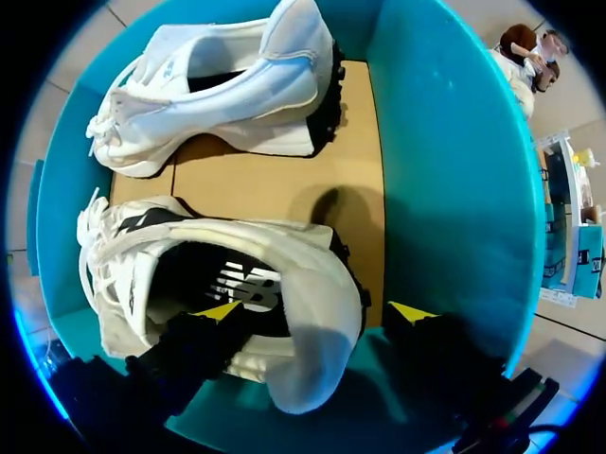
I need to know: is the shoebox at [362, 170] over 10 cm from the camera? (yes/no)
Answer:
yes
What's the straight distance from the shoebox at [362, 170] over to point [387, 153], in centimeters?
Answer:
2.7
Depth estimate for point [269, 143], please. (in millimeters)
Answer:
144
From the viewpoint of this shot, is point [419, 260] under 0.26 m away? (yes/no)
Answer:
yes
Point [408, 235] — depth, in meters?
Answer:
0.123
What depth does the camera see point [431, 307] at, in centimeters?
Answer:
9.0
